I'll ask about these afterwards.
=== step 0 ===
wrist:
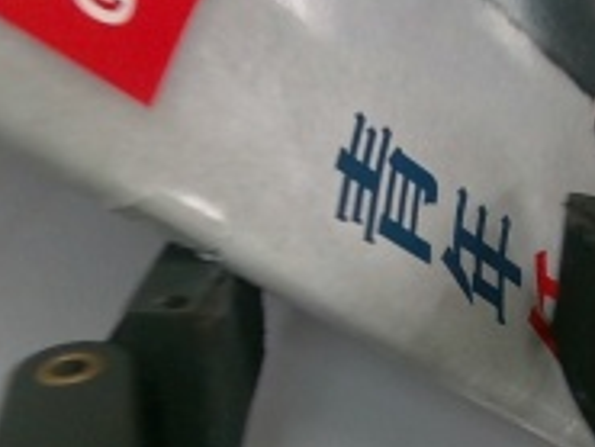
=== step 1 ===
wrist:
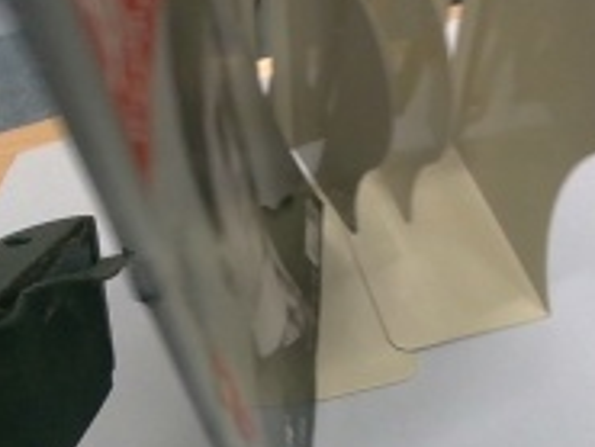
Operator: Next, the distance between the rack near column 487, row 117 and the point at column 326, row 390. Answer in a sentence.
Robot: Measured point to point, the rack near column 487, row 117 and the point at column 326, row 390 are 17.3 cm apart.
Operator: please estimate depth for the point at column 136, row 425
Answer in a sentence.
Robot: The camera sees the point at column 136, row 425 at a depth of 32.3 cm.
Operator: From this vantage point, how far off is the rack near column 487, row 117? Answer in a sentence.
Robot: The depth of the rack near column 487, row 117 is 37.9 cm.
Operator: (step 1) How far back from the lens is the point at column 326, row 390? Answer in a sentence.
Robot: The estimated depth of the point at column 326, row 390 from the camera is 32.8 cm.
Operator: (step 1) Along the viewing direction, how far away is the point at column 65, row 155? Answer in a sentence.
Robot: The estimated depth of the point at column 65, row 155 from the camera is 44.8 cm.
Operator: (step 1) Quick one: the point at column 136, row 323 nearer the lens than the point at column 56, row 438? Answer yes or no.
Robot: No.
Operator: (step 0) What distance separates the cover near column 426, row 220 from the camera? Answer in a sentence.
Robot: The cover near column 426, row 220 sits 10.1 cm from the camera.
